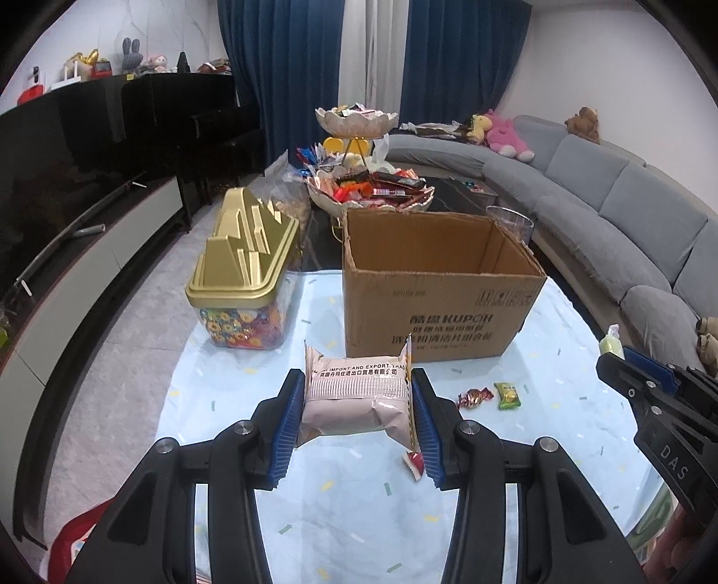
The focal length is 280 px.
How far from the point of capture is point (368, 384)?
4.12 inches

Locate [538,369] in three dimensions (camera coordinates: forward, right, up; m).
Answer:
(0.348, 0.279, -0.099)

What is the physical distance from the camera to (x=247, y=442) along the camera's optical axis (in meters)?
0.07

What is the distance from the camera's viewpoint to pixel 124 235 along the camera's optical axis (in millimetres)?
907

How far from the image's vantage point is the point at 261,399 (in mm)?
310

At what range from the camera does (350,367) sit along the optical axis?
0.11 metres

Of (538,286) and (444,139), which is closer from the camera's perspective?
(538,286)

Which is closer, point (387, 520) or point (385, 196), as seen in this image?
point (387, 520)

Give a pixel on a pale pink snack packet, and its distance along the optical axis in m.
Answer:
(356, 398), 0.102 m

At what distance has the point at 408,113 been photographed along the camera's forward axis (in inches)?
83.97

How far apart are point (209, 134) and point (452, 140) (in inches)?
70.77

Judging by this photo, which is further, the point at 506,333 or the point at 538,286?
the point at 506,333

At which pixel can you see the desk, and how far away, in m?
(314, 503), 0.223 m

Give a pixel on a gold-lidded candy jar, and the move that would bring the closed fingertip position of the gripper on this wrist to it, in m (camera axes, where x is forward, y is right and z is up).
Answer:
(244, 288), offset (0.171, -0.128, 0.055)

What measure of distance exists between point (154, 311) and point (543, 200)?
1913mm

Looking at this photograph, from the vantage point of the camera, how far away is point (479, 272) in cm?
43.0

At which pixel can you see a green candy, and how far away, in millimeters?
(506,395), 303 millimeters

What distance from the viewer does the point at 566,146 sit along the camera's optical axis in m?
1.38

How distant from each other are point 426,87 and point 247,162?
1784mm

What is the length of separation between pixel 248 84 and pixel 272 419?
2.94 metres

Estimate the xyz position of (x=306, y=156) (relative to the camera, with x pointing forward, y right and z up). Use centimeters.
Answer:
(85.0, -17.1, 51.8)

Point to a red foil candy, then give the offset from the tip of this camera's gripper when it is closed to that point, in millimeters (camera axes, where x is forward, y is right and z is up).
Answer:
[473,398], offset (171, 143, -78)
